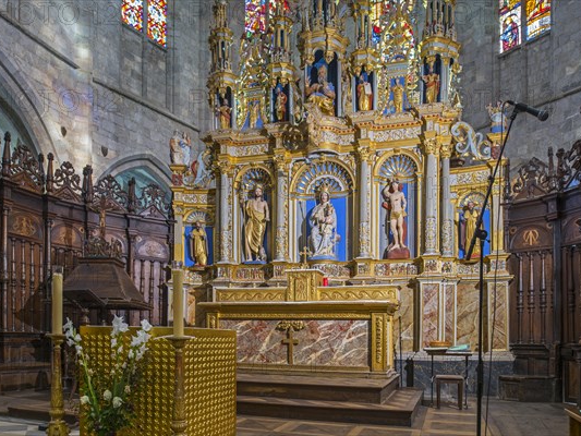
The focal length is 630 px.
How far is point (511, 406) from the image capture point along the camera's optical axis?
975 centimetres

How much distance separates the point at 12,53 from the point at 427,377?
11642 millimetres

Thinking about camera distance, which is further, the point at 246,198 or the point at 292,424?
the point at 246,198

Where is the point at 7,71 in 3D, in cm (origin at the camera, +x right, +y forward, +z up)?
(-650, 1460, 336)

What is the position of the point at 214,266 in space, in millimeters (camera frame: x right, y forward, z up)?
(-1494, 12426, -950)

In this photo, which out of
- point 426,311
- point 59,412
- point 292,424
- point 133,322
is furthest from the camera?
point 133,322

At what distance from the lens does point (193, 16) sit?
21636 mm

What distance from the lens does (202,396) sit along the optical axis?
15.4 ft

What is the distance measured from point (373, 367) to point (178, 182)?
6050 millimetres

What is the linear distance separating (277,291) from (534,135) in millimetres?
9896

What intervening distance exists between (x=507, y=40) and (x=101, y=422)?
16843 mm

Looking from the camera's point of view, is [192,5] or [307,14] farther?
[192,5]

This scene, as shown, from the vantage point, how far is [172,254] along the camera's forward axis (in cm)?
1317

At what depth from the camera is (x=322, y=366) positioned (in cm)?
915

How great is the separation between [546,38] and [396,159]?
7.39 m

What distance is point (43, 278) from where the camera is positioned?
458 inches

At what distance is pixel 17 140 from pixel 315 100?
7329 mm

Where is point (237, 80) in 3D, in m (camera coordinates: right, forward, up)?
(-1.09, 12.99, 2.82)

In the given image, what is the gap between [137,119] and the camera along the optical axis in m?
19.3

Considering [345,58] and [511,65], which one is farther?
[511,65]

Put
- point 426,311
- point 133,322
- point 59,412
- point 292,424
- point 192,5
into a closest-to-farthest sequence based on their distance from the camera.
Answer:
1. point 59,412
2. point 292,424
3. point 426,311
4. point 133,322
5. point 192,5

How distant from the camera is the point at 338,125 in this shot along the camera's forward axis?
12.0 metres

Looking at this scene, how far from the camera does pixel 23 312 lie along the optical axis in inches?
438
